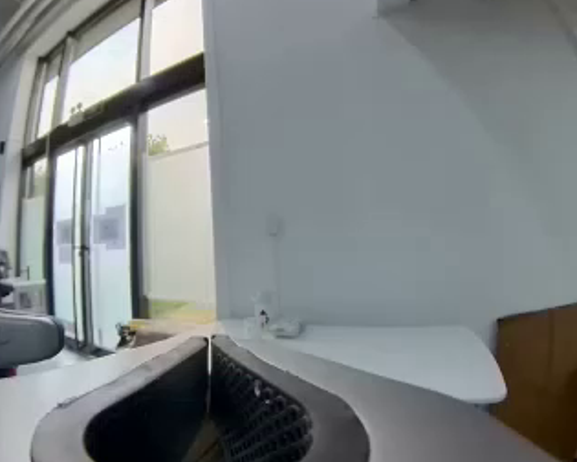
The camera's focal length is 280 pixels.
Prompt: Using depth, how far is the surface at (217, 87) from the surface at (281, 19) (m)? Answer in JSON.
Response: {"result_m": 0.61}

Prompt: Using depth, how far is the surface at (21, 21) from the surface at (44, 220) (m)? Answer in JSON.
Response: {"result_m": 3.47}

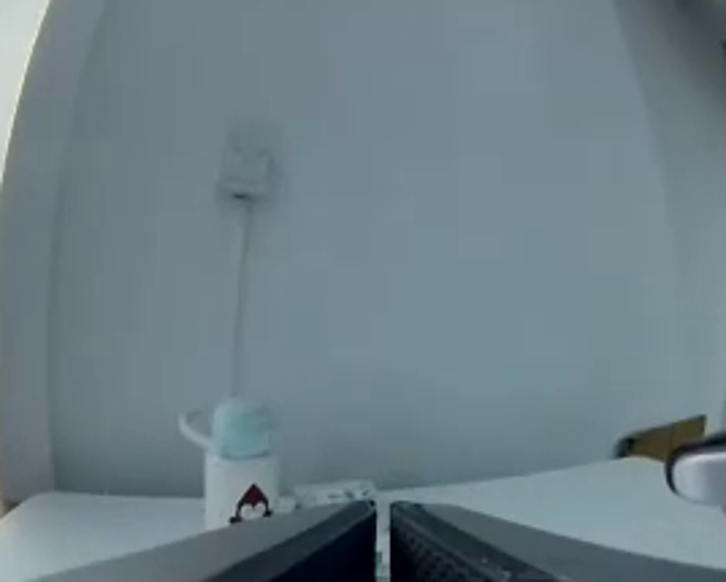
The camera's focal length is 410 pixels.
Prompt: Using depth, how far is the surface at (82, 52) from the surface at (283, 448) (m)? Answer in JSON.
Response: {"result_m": 0.71}

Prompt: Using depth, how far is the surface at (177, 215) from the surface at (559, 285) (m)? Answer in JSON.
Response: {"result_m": 0.79}

